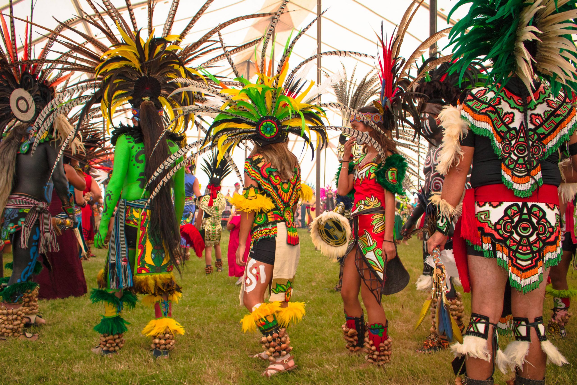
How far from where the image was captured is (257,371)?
3.01 metres

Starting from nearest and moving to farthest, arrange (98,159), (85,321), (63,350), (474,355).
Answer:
(474,355)
(63,350)
(85,321)
(98,159)

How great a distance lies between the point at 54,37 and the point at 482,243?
3.49 m

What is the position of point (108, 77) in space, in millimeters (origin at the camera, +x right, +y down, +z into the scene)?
(-1380, -882, 3123)

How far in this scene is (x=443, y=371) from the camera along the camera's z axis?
2.82m

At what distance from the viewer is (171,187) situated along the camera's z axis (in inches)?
131

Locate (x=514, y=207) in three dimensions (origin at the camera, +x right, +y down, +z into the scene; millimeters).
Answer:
(1111, 73, 2000)

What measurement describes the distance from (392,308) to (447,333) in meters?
2.38

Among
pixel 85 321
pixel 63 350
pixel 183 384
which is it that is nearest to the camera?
pixel 183 384

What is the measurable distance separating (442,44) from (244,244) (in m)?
4.78

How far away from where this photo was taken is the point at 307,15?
43.4 feet

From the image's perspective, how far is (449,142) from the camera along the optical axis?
6.79 ft

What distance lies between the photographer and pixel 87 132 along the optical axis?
4.76m

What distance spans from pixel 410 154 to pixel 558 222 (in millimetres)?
9809

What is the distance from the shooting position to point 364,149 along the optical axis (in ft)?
11.0

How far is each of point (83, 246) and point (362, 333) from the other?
161 inches

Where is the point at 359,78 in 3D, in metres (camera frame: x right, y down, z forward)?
(2.42, -3.88, 13.86)

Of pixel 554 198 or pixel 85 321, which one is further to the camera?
pixel 85 321

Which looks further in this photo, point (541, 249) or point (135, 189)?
point (135, 189)

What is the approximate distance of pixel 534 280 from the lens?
197 centimetres

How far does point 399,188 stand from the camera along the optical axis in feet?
9.81

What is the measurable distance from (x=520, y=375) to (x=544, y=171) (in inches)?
40.4

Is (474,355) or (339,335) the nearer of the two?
(474,355)
